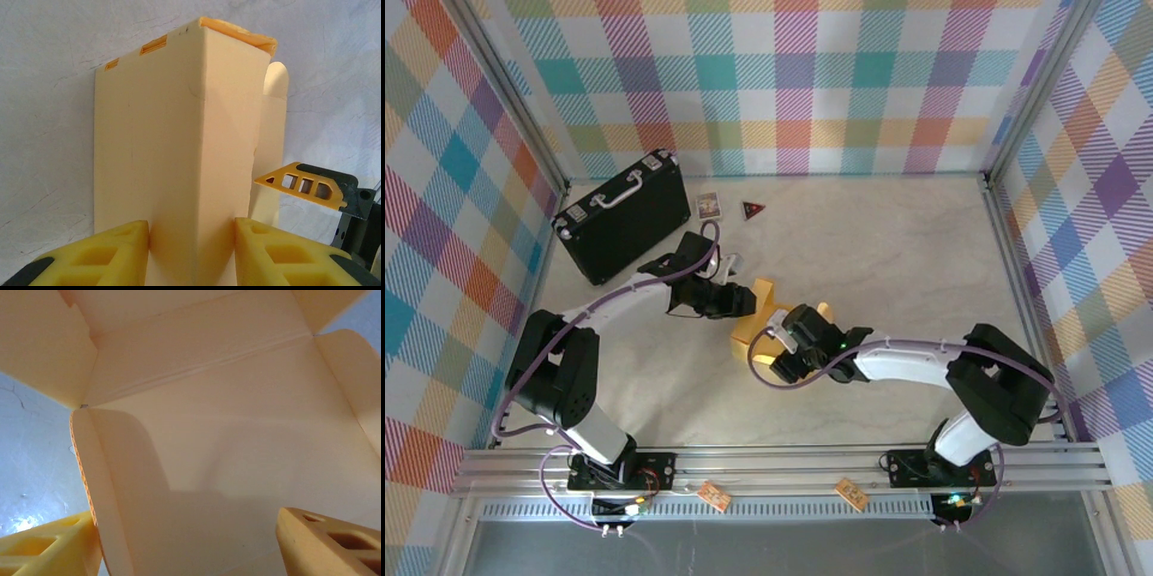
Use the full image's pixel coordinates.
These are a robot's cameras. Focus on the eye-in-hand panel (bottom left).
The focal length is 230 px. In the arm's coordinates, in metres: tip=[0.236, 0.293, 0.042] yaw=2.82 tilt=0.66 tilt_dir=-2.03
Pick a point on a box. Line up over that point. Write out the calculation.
Box: at (239, 427)
Going straight down, the gripper lands at: (186, 513)
Offset right in the image ≈ 0.030 m
Offset up in the image ≈ 0.045 m
Image right, in the arm's axes = (cos(yaw), sin(yaw)) = (cos(2.82), sin(2.82)) = (-0.949, 0.316)
Image up, in the arm's axes = (-sin(yaw), cos(yaw)) = (-0.316, -0.949)
Move = offset right * image right + offset up * image up = 0.030 * (-0.949, 0.316) + 0.045 * (-0.316, -0.949) = (-0.043, -0.033) m
Goal = tip + move = (0.236, 0.293) + (-0.043, -0.033) = (0.193, 0.260) m
Length of the move = sqrt((-0.043)^2 + (-0.033)^2) = 0.054 m
Lined up before moving (within 0.02 m)? 0.054 >= 0.02, so no
